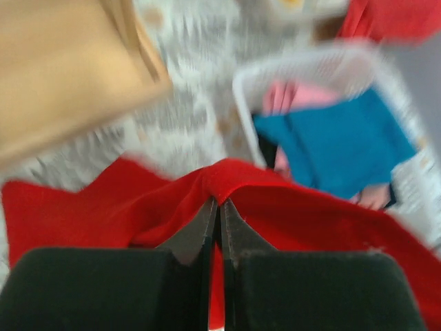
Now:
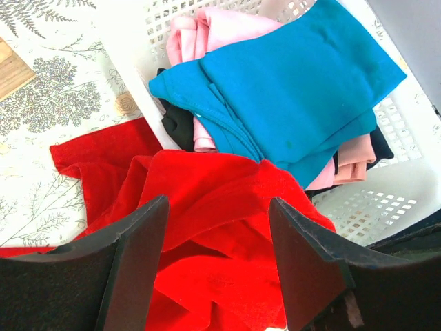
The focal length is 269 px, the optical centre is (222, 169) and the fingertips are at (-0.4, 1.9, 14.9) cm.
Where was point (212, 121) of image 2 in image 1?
[289, 152]
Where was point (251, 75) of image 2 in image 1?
[317, 130]
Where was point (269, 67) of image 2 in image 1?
[328, 128]
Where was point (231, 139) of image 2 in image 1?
[298, 166]
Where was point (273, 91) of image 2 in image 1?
[328, 143]
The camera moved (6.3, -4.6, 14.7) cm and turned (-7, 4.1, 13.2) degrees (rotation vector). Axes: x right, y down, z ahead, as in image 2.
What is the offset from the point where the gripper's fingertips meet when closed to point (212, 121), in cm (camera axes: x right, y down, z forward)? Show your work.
Match in image 1: (289, 152)
Lens distortion: small
Corrected for the turn = (289, 152) rotated by (7, -4.1, -13.2) degrees = (261, 107)
Parallax in x = 261 - 212 = 49 px
Pixels from centre = 261 - 222 = 39 px
Depth = (focal length * move right - pixels from centre * move ahead) / parallax = (269 * 6.3 - 39 * 14.7) / 49 = (1694.7 - 573.3) / 49 = 1121.4 / 49 = 22.9 cm
Right of the camera = (x - centre x) * depth / focal length = (212 - 222) * 22.9 / 269 = -0.9 cm
Down from the camera = (y - centre y) * depth / focal length = (121 - 169) * 22.9 / 269 = -4.1 cm
Offset = (right, down, depth) - fingertips = (-0.9, -4.1, 22.9) - (-0.4, 1.9, 14.9) = (-0.5, -6.0, 8.0) cm
If I closed now, would that point be between the fingertips? no
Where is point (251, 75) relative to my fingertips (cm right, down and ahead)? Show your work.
Match in image 1: (317, 130)
Lens distortion: small
Corrected for the turn = (317, 130) rotated by (7, -4.1, -13.2) degrees = (283, 78)
Parallax in x = 283 - 251 = 32 px
Pixels from centre = 283 - 222 = 61 px
Depth = (focal length * move right - pixels from centre * move ahead) / parallax = (269 * 6.3 - 61 * 14.7) / 32 = (1694.7 - 896.7) / 32 = 798 / 32 = 24.9 cm
Right of the camera = (x - centre x) * depth / focal length = (251 - 222) * 24.9 / 269 = 2.7 cm
Down from the camera = (y - centre y) * depth / focal length = (75 - 169) * 24.9 / 269 = -8.7 cm
Offset = (right, down, depth) - fingertips = (2.7, -8.7, 24.9) - (-0.4, 1.9, 14.9) = (3.1, -10.6, 10.0) cm
If I closed now, would that point be between the fingertips? no
